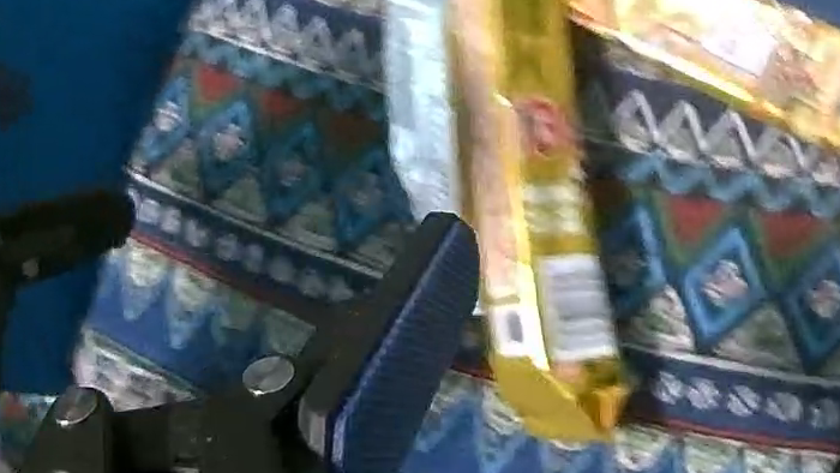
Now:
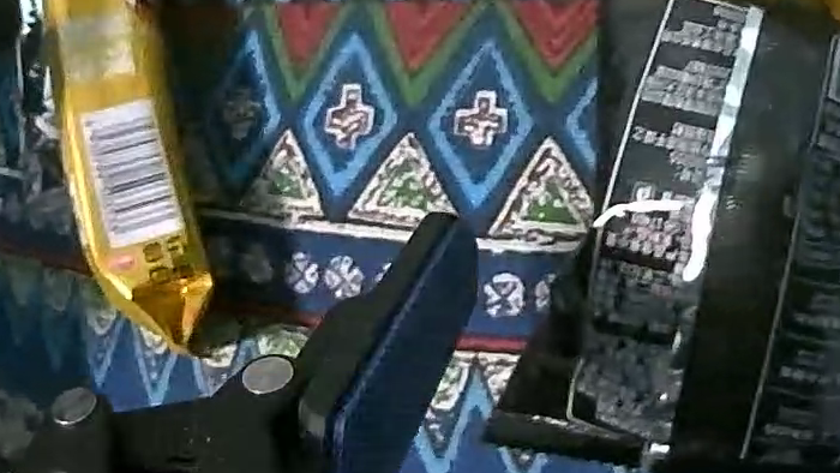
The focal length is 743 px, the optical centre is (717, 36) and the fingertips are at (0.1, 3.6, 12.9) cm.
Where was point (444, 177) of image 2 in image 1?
[795, 334]
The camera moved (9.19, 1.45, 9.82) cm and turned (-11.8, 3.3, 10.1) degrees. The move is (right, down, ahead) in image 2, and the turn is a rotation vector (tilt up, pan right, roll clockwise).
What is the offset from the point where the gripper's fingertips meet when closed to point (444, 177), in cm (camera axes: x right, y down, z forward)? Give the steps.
Same point in image 1: (795, 334)
Lens distortion: too large to triangulate
Depth ≈ 16.7 cm
Right of the camera ≈ -6.5 cm
Down from the camera ≈ 3.4 cm
Offset = (right, down, depth) - fingertips = (-6.5, 3.4, 16.7) - (0.1, 3.6, 12.9) = (-6.6, -0.2, 3.8) cm
Between the fingers? no
